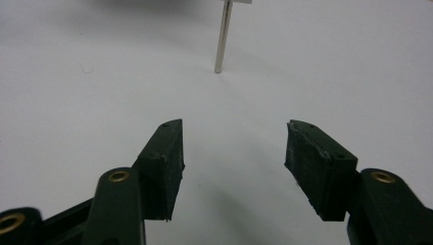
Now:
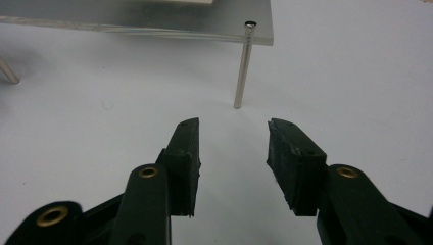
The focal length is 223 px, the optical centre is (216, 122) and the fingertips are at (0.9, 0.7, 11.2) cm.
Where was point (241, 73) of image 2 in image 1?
[221, 37]
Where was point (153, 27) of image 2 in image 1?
out of view
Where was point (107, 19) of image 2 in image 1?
out of view
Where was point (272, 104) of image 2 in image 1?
[252, 71]
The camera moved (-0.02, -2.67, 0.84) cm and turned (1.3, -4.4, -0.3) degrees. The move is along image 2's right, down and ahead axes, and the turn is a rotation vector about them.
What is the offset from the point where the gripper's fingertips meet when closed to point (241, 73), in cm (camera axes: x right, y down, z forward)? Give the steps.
Same point in image 1: (221, 37)
Lens distortion: small
Corrected for the turn = (221, 37) rotated by (-1.3, 4.4, 0.3) degrees = (239, 42)
Disparity in y = 42 - 73 = -31 px
Pixels from centre = 42 - 122 = -80 px
Depth = (focal length × move down - pixels from centre × move ahead) / disparity = (223 × (-2.67) - (-80) × 0.84) / (-31) = (-595.41 - (-67.2)) / (-31) = -528.21 / (-31) = 17.0 cm
Right of the camera = (x - centre x) × depth / focal length = (241 - 216) × 17.0 / 223 = 1.9 cm
Down from the camera = (y - centre y) × depth / focal length = (73 - 122) × 17.0 / 223 = -3.7 cm
Offset = (right, down, depth) - fingertips = (1.9, -3.7, 17.0) - (0.9, 0.7, 11.2) = (1.0, -4.4, 5.8) cm
Between the fingers? no
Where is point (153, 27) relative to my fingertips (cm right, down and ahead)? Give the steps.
Same point in image 1: out of view, so can't triangulate
Depth by eye ≈ 14.1 cm
Right of the camera = (x - centre x) × depth / focal length = (153 - 216) × 14.1 / 223 = -4.0 cm
Down from the camera = (y - centre y) × depth / focal length = (27 - 122) × 14.1 / 223 = -6.0 cm
Offset = (right, down, depth) - fingertips = (-4.0, -6.0, 14.1) - (0.9, 0.7, 11.2) = (-4.9, -6.7, 2.9) cm
Between the fingers? no
